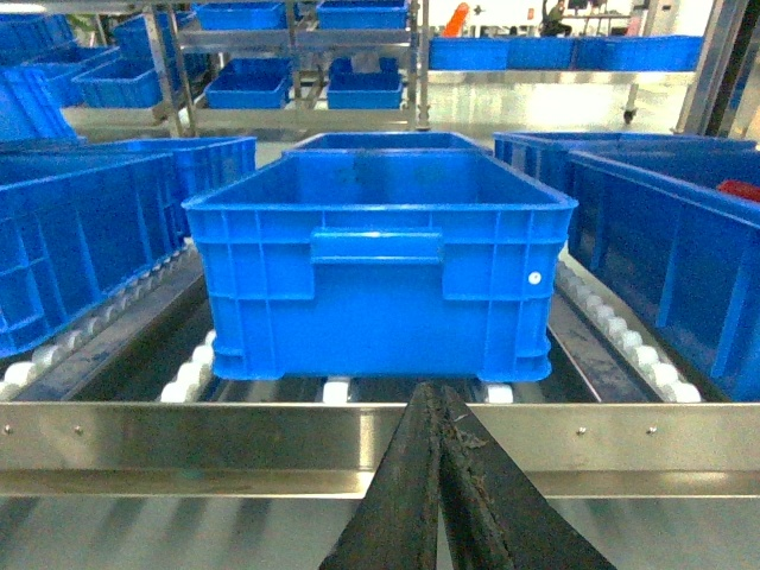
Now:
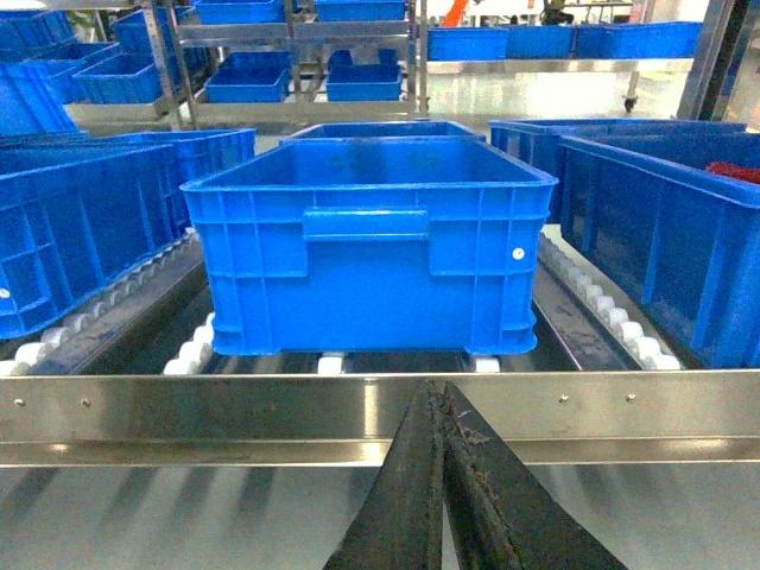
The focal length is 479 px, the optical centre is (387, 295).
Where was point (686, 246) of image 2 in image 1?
[705, 270]
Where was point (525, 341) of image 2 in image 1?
[539, 368]
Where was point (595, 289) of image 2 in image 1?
[606, 309]
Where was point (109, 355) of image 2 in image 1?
[104, 377]
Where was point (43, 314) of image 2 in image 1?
[35, 331]
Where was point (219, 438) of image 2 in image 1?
[218, 469]
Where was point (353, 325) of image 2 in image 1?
[360, 350]
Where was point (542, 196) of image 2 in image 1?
[561, 219]
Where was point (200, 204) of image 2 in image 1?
[202, 223]
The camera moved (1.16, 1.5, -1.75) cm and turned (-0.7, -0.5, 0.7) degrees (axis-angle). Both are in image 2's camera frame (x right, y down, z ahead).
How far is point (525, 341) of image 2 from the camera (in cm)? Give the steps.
In image 1: (539, 368)
Lens distortion: small
Corrected for the turn = (539, 368) rotated by (0.7, 0.5, -0.7) degrees = (544, 360)
Parallax in x = 544 − 525 = 19 px
Pixels from centre = 544 − 387 = 157 px
Depth = (focal length × move right − pixels from centre × move ahead) ÷ parallax = (479 × 1.16 − 157 × (-1.75)) ÷ 19 = (555.64 − (-274.75)) ÷ 19 = 830.39 ÷ 19 = 43.7 cm
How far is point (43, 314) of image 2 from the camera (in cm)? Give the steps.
In image 1: (35, 331)
Lens distortion: small
Corrected for the turn = (35, 331) rotated by (0.7, 0.5, -0.7) degrees = (42, 329)
Parallax in y = 329 − 314 = 15 px
Pixels from centre = 329 − 295 = 34 px
Depth = (focal length × move down − pixels from centre × move ahead) ÷ parallax = (479 × 1.5 − 34 × (-1.75)) ÷ 15 = (718.5 − (-59.5)) ÷ 15 = 778 ÷ 15 = 51.9 cm
